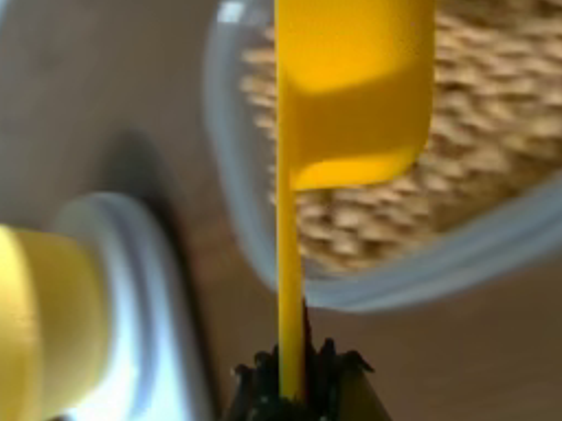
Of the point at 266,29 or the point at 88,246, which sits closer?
the point at 266,29

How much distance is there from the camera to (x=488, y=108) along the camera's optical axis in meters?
0.192

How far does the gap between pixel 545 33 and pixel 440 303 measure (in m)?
0.118

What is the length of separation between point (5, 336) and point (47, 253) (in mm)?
99

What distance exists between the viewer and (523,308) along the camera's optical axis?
0.789 ft

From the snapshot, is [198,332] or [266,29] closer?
[266,29]

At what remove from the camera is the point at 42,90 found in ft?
1.881

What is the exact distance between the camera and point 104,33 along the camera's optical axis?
48.3 cm

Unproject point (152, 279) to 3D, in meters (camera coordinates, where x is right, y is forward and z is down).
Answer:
(-0.069, 0.389, 0.037)

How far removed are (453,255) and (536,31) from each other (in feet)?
0.205

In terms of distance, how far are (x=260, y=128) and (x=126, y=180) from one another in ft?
0.770

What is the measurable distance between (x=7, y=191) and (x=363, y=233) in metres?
0.509

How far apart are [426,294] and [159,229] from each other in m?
0.246

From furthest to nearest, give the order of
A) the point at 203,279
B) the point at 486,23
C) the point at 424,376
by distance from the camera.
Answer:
the point at 203,279 → the point at 424,376 → the point at 486,23

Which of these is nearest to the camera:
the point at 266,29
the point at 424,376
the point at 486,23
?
the point at 486,23

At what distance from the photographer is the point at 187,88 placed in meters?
0.400

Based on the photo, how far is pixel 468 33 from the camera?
0.196 metres

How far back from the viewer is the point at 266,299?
0.350 metres

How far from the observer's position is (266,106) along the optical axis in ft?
0.806

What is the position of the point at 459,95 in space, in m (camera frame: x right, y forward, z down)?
(0.050, 0.198, -0.032)

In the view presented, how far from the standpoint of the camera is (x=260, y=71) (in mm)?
246

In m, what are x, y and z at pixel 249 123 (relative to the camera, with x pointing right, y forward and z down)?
(-0.011, 0.246, -0.030)

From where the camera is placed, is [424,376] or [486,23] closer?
[486,23]
